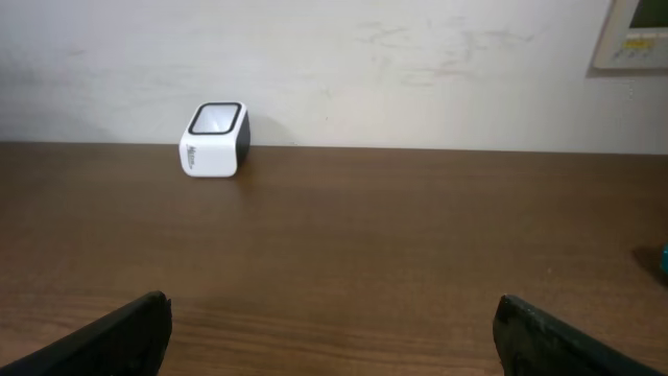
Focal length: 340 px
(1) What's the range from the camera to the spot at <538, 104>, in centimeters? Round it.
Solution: Approx. 56 centimeters.
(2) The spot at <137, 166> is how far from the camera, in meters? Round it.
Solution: Approx. 0.58 meters.
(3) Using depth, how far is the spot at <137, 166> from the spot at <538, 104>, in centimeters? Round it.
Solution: Approx. 69 centimeters.
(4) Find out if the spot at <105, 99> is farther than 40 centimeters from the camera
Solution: Yes.
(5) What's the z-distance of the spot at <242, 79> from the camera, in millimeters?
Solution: Approx. 600 millimeters.
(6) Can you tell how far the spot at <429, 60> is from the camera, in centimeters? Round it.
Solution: Approx. 55 centimeters.
